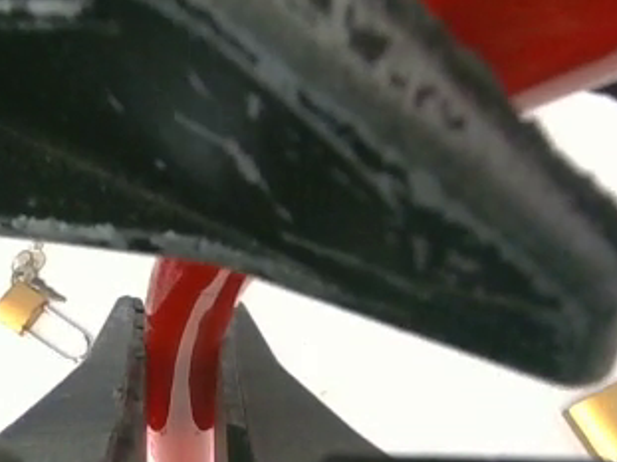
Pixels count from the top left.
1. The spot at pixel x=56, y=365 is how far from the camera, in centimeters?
Around 49.2 cm
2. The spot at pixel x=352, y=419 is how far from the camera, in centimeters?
Around 48.2 cm
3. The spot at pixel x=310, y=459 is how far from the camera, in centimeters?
Around 7.6 cm
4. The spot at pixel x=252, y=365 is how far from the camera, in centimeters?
Around 10.6 cm
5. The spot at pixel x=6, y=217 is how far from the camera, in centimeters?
Around 6.5 cm
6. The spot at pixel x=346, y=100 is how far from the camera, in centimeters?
Around 4.2 cm
